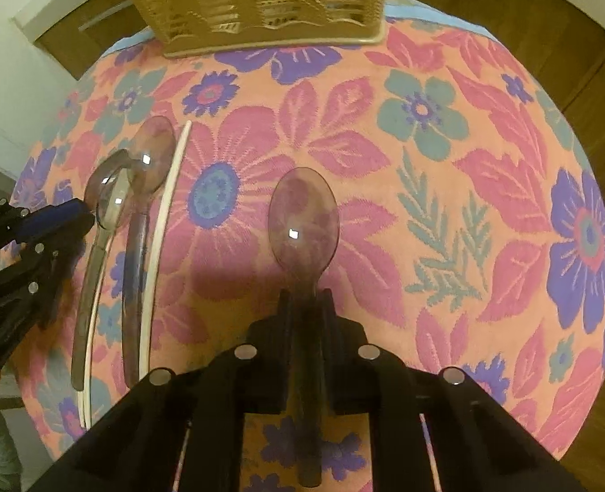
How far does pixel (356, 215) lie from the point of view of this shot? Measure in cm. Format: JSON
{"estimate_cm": 13.6}
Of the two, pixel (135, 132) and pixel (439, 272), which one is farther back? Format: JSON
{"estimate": "pixel (135, 132)"}
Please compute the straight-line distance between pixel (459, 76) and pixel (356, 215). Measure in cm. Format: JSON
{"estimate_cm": 13.4}
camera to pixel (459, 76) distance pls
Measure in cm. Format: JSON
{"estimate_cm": 14.5}
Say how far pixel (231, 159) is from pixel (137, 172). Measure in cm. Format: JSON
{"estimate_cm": 6.6}
